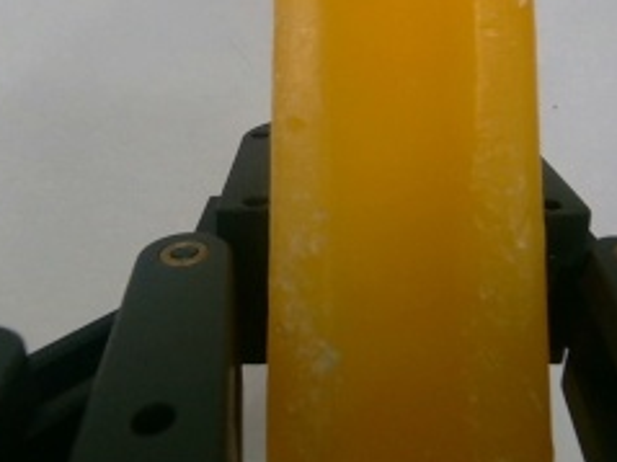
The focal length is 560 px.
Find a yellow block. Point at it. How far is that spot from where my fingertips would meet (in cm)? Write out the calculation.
Where the fingertips would meet: pixel (368, 156), depth ≈ 10.8 cm
Yellow block: pixel (409, 344), depth ≈ 6.9 cm
Ahead = object depth − fingertip depth = 6.9 − 10.8 = -3.9 cm
Right of the fingertips ≈ 0.3 cm
Down from the fingertips ≈ 2.5 cm
Distance = √(ahead² + right² + down²) = √((-3.9)² + 0.3² + 2.5²) = 4.6 cm
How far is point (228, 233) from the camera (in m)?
0.09
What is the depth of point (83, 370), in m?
0.07
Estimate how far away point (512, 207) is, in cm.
7.1
